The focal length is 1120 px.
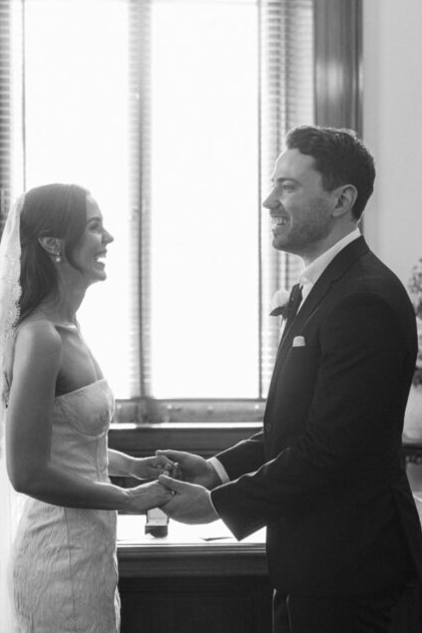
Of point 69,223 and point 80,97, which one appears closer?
point 69,223

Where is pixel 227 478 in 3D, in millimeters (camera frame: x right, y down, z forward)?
(42, 419, 2888)

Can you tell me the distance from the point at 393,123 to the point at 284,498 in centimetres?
380

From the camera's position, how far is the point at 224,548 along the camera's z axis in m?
2.94

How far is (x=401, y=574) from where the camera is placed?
2310mm

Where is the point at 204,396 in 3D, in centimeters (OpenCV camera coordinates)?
(-3, 42, 581)

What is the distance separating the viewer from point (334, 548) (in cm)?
227

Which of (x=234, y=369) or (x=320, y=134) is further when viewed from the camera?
(x=234, y=369)

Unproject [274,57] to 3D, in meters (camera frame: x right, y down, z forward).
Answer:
(0.33, -1.35, 5.89)

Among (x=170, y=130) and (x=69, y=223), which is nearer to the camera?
(x=69, y=223)

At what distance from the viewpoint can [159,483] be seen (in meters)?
2.61

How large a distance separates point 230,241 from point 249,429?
3.36 ft

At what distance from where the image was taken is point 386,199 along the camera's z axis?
5.79m

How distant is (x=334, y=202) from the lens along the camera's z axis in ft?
8.05

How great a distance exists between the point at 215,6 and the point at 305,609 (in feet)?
13.9

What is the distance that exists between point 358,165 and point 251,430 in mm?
3172

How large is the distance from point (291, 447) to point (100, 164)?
373cm

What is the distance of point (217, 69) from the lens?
5.89 metres

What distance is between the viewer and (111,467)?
2.97 metres

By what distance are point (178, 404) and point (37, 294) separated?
3273 millimetres

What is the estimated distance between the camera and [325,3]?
5.77 meters
